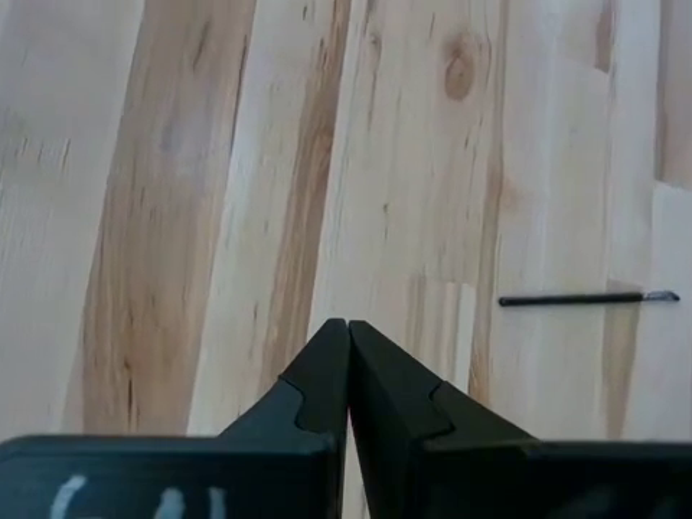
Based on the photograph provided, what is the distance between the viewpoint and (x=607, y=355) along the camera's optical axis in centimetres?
27.7

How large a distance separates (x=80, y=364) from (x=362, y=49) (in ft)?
0.598

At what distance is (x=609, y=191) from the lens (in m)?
0.289

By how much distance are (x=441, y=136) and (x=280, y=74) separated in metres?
0.086

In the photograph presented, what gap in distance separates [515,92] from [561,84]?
3.7 centimetres

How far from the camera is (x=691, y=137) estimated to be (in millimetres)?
329

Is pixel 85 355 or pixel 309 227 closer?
pixel 85 355

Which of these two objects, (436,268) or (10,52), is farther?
(436,268)

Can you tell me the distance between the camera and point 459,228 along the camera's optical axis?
0.781 ft

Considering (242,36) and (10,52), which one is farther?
(242,36)

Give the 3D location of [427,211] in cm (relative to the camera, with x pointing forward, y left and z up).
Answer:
(23.1, -3.9, 2.3)

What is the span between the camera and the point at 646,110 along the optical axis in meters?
0.311

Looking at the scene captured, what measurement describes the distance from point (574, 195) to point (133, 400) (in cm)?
25.2

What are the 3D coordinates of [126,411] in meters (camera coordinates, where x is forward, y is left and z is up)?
(0.164, 0.081, -0.056)

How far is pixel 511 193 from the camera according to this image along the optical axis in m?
0.256

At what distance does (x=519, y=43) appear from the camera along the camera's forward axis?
0.267 meters

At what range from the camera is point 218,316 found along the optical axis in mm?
182

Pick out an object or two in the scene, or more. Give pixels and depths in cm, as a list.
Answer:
- thin liner (590, 300): 27.5 cm
